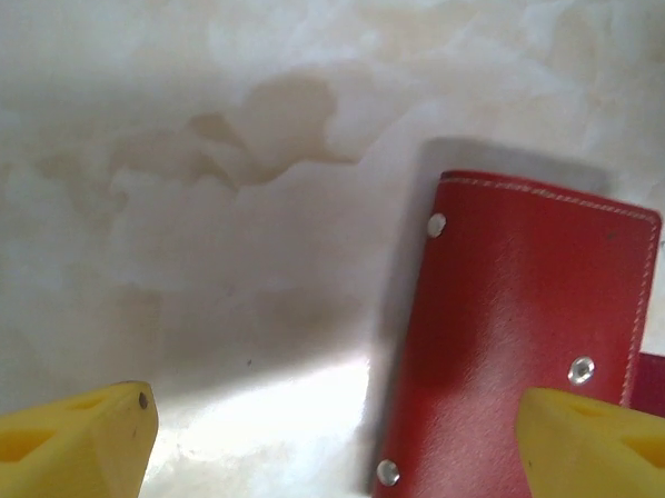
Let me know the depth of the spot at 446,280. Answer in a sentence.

The spot at 446,280 lies at roughly 4.9 in from the camera.

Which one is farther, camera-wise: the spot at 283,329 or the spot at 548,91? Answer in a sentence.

In terms of distance to the camera, between the spot at 283,329 and the spot at 548,91 the larger belongs to the spot at 548,91.

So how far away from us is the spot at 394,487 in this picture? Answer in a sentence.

Measured from the camera, the spot at 394,487 is 4.9 in away.

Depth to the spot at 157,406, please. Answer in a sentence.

In camera coordinates, the spot at 157,406 has a depth of 4.5 in.

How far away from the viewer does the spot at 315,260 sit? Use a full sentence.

The camera's distance to the spot at 315,260 comes out to 4.9 in.

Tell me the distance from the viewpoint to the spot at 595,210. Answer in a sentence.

Seen from the camera, the spot at 595,210 lies at a depth of 5.0 in.

